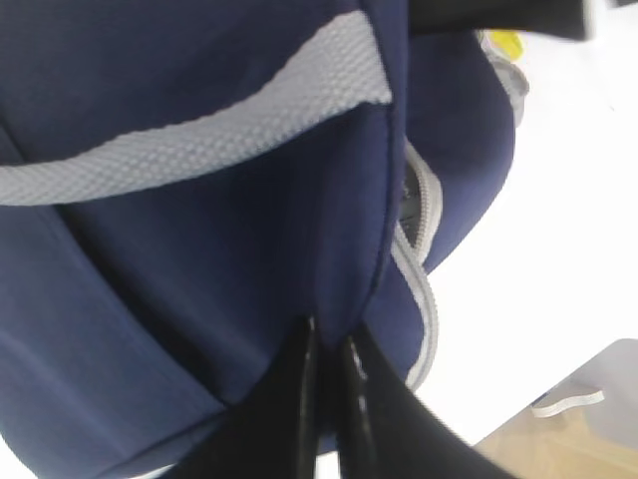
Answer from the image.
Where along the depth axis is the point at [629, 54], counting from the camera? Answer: 45.7cm
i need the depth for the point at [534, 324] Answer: 37.9cm
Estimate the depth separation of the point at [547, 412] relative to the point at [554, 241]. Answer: 112.2cm
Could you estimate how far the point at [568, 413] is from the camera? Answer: 161.1cm
